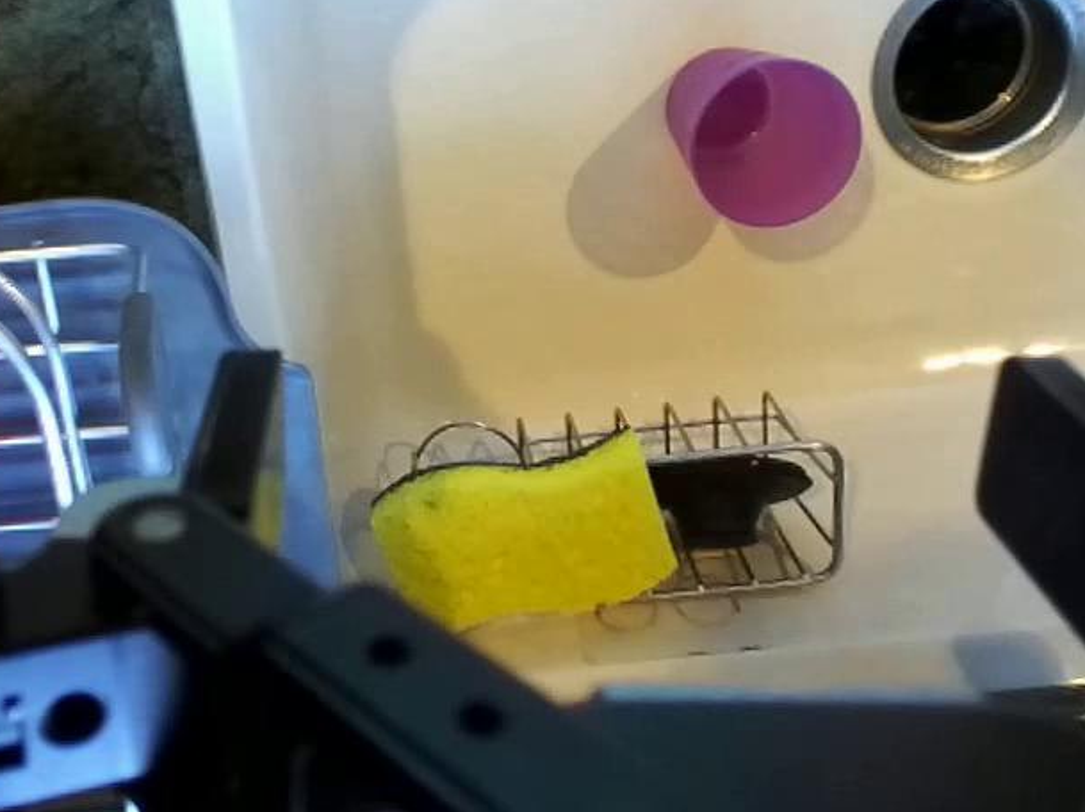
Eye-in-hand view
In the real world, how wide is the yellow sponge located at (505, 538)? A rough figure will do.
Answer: 7 cm or so.
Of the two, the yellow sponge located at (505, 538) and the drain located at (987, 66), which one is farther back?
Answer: I'd go with the drain.
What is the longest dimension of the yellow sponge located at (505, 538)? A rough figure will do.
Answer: That's around 12 cm.
